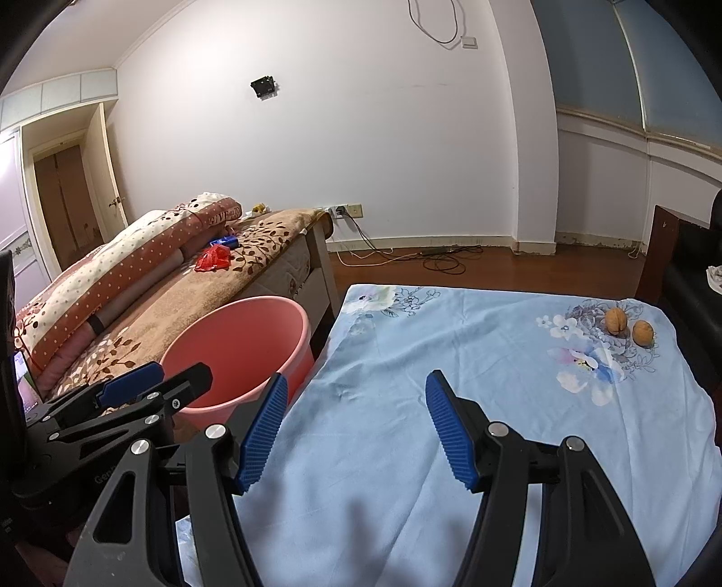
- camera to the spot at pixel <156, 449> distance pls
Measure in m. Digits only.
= 0.07
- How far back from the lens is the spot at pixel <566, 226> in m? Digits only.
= 1.50
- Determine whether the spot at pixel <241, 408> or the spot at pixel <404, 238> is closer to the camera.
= spot at pixel <241, 408>
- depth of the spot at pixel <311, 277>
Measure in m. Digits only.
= 1.00
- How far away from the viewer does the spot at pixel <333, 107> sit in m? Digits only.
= 1.37
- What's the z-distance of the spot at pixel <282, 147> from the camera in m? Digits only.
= 1.58
